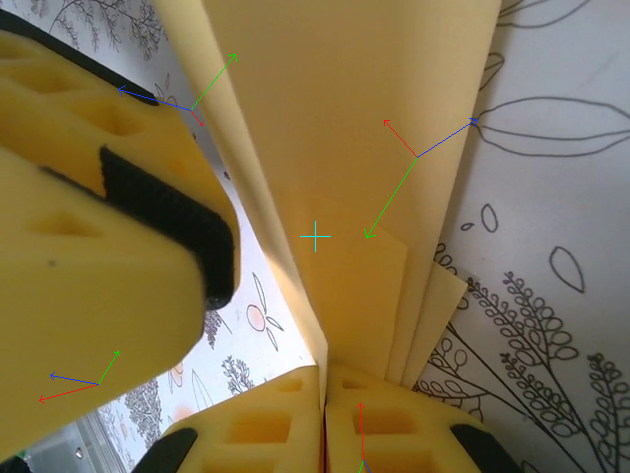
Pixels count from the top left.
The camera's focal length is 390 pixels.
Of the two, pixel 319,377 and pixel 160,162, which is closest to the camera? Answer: pixel 160,162
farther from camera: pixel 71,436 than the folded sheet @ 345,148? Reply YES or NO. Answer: YES.
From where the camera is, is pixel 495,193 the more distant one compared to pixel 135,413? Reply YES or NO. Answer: NO.
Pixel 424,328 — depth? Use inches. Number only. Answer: 2.9
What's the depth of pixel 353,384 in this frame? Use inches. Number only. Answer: 3.1
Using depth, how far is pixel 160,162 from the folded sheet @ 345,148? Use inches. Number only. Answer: 1.3
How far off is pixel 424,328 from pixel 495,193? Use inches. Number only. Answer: 1.1
